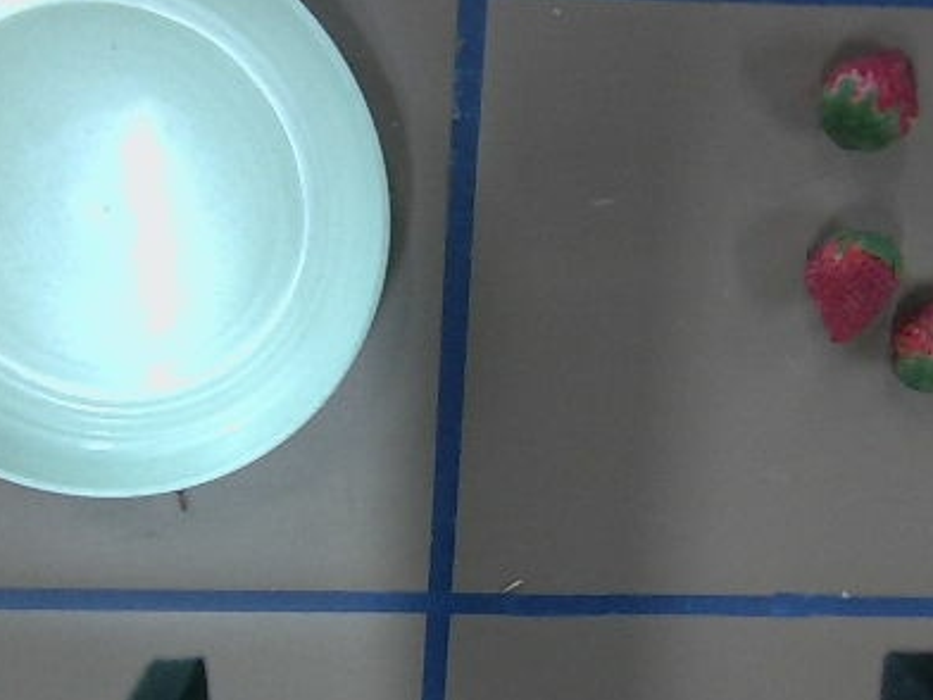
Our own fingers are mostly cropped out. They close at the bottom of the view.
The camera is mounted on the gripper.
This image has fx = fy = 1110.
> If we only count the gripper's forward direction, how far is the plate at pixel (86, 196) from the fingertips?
9.3 inches forward.
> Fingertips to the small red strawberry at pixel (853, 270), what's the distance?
About 10.6 inches from the small red strawberry at pixel (853, 270).
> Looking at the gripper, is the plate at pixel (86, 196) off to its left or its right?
Confirmed: left.
